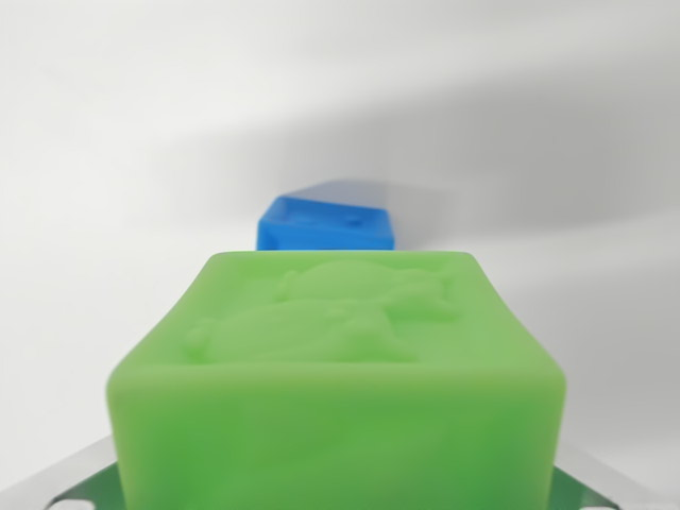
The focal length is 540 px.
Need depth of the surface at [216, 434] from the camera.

7.0 cm

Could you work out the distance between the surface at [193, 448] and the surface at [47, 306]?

24.0 cm

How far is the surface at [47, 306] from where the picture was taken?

27.2 cm

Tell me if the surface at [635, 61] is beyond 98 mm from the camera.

yes

